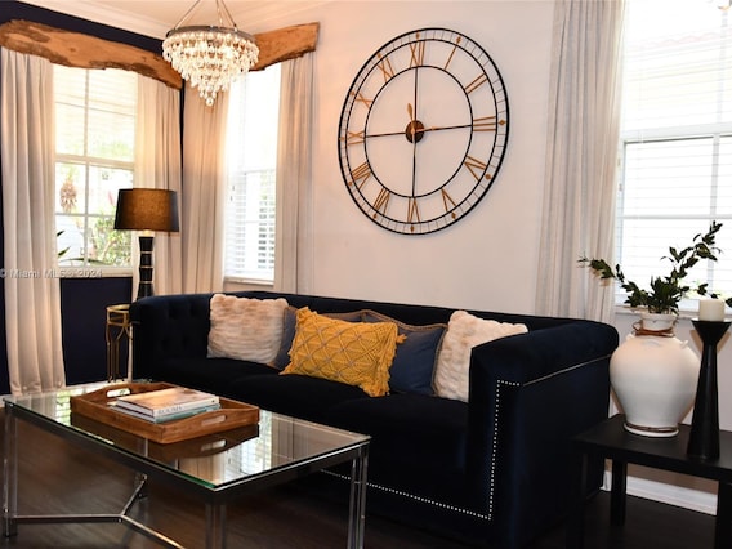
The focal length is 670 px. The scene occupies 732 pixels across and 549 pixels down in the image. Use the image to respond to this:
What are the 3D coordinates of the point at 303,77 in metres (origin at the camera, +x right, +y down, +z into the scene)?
(-0.44, -1.37, 4.64)

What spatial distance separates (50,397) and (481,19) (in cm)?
297

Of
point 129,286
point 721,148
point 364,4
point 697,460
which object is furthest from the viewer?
point 129,286

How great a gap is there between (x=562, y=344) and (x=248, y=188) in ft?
10.4

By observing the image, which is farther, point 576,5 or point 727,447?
point 576,5

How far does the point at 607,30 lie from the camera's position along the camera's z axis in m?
3.31

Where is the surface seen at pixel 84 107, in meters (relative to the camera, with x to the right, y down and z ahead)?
(-2.12, -1.26, 4.97)

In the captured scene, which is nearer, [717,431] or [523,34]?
[717,431]

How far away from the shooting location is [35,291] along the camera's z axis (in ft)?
15.2

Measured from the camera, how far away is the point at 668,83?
327 centimetres

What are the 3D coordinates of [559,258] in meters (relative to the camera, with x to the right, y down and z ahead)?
(0.99, -0.08, 3.44)

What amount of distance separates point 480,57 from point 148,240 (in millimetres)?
2559

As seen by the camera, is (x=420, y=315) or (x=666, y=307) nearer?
(x=666, y=307)

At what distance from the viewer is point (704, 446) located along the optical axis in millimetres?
2317

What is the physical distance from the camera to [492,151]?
374 centimetres

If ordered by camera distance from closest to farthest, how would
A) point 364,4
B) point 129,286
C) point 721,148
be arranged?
point 721,148 → point 364,4 → point 129,286

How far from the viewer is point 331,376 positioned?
3.39 metres

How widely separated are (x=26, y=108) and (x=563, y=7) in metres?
3.53

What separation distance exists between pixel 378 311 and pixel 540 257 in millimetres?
935

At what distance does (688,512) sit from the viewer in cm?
314

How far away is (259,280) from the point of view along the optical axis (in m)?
5.08

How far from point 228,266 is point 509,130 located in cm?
263

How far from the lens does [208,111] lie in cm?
535
